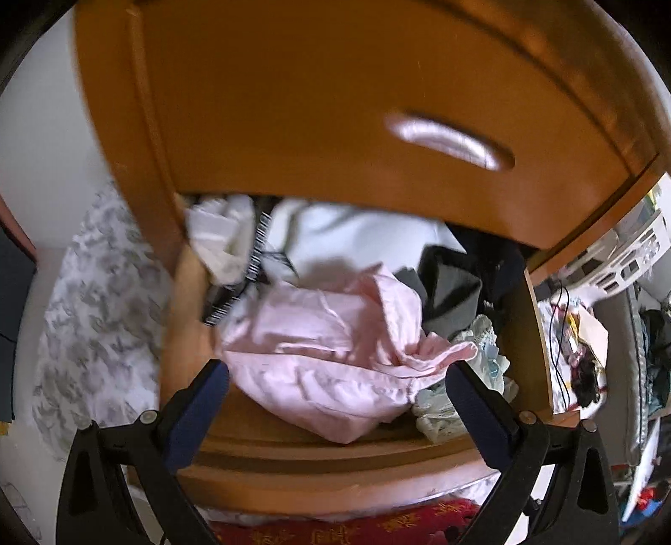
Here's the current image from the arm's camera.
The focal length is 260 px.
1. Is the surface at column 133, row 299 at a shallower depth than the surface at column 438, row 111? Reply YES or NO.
NO.
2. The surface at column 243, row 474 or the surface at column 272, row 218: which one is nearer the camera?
The surface at column 243, row 474.
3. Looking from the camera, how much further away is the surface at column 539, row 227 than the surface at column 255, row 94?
8.3 centimeters.
